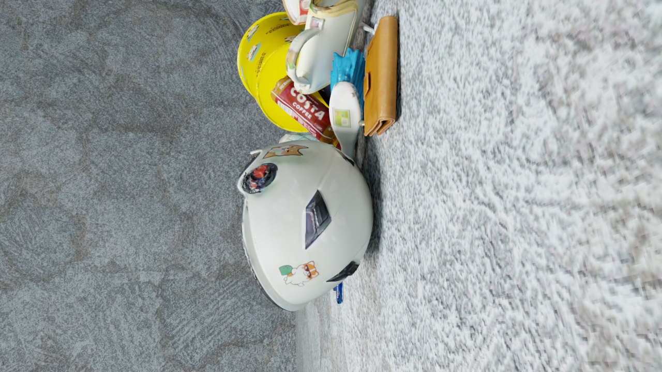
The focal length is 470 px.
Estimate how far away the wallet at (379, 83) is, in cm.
62.6
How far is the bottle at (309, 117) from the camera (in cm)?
87.3
